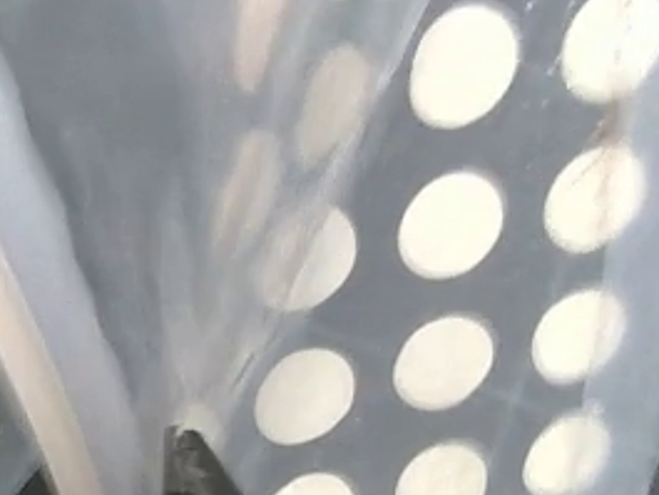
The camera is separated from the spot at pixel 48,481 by 10.5 centimetres.
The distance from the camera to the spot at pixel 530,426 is 31.6 centimetres.
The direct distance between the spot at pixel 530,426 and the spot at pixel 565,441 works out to 1.4 centimetres.
